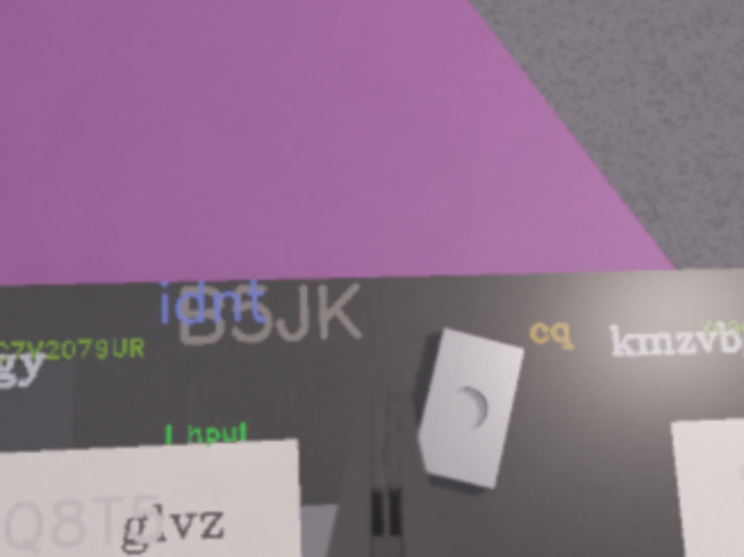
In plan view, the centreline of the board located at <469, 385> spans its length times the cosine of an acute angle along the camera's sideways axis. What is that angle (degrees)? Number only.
76

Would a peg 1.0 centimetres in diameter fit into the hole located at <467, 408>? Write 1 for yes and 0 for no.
1

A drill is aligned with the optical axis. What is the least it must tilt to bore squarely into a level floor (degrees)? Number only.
15

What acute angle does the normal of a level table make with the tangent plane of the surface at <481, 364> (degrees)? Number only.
90

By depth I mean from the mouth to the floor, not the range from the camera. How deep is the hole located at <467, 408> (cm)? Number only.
0.5

